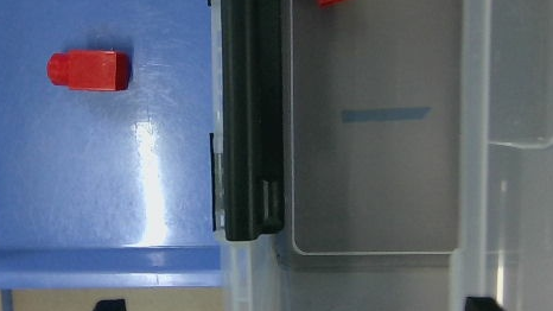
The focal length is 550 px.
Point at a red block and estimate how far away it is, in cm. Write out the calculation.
Pixel: (80, 69)
Edges: (48, 70), (129, 70)
Size in the image = 129 − 48 = 81 px
True size ≈ 6.3 cm
Depth = focal length × true size ÷ size in the image = 550 × 6.3 ÷ 81 = 42.8 cm
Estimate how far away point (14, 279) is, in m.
0.45
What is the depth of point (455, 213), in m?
0.46
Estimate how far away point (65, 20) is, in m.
0.46
